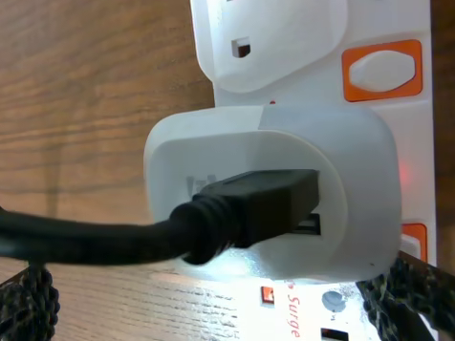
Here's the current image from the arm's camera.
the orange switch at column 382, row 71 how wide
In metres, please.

0.015 m

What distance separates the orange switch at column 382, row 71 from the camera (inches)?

3.4 in

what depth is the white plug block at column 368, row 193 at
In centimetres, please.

6.5 cm

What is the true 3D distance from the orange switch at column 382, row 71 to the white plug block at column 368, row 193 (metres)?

0.043 m

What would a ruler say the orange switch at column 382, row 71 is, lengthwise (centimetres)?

2.1 cm

